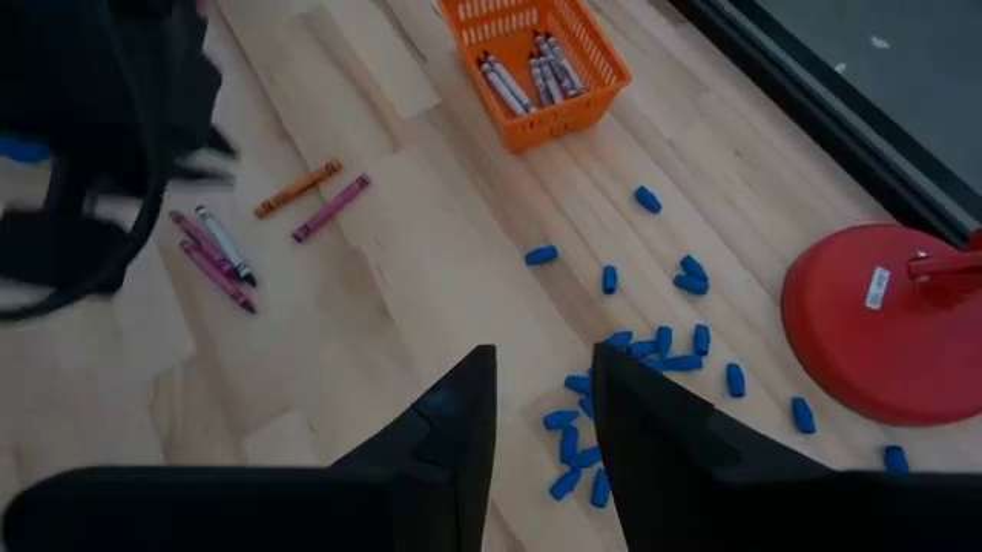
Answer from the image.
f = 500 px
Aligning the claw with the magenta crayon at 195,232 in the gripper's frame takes 25.8 cm to the left and 5.2 cm down.
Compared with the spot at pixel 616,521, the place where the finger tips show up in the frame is higher.
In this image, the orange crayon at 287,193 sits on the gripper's left.
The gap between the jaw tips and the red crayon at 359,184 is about 34.8 cm.
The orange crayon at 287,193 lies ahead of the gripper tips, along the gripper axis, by 32.0 cm.
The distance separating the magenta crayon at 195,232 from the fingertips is 40.0 cm.
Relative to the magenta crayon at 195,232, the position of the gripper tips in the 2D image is lower.
